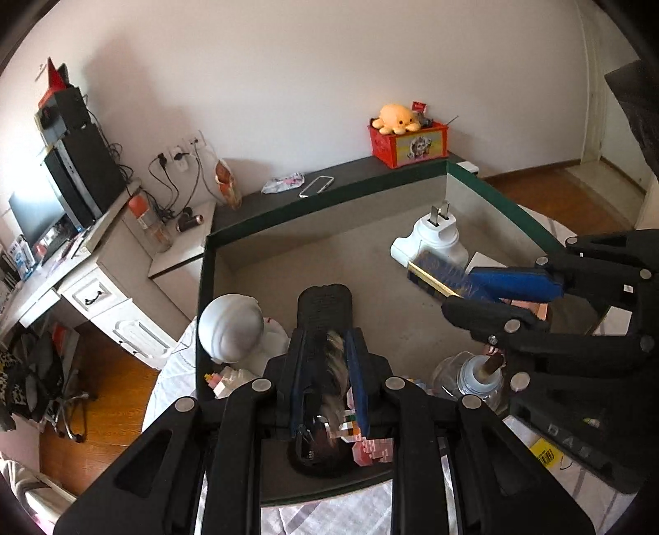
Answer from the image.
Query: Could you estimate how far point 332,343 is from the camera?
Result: 11.8 cm
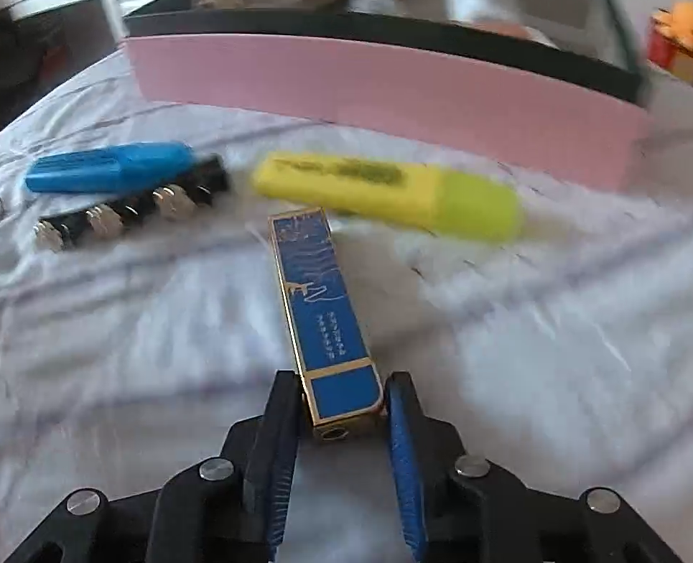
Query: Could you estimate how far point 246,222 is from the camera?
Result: 17.0 cm
